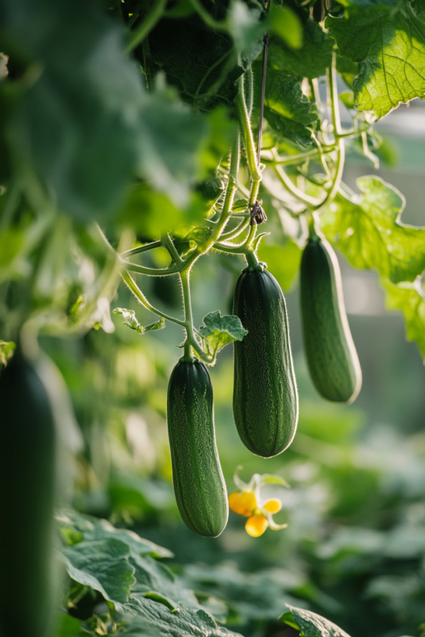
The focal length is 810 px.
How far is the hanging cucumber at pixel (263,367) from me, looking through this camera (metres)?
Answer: 0.660
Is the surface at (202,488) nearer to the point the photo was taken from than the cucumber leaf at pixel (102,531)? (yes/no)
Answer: Yes
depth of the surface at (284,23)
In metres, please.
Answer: 0.483
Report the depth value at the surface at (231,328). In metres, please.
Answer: 0.603
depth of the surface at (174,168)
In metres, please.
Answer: 0.484
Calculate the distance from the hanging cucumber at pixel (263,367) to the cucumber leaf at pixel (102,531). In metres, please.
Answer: 0.297
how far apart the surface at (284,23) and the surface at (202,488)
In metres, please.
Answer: 0.356
